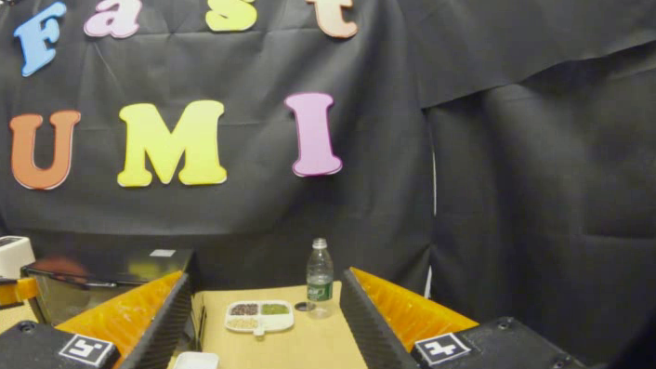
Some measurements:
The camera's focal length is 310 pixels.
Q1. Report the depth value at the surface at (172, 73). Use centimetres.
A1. 83.2 cm

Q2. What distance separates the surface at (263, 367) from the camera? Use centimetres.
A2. 44.2 cm

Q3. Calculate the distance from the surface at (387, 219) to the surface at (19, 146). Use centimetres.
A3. 133.4 cm

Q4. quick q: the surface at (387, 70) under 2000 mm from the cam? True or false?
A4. true

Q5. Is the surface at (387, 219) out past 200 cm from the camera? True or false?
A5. false

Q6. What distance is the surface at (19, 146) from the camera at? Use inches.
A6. 22.9 in

